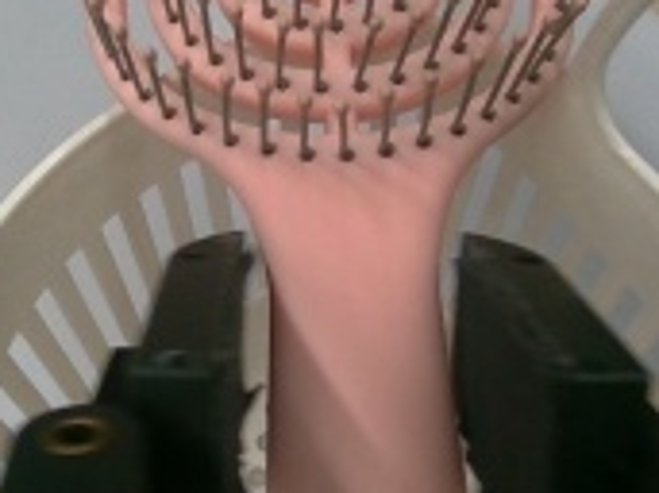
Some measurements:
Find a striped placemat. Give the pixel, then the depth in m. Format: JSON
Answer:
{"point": null, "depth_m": null}
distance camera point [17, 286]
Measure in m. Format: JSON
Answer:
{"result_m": 0.110}
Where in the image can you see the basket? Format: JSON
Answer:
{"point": [32, 337]}
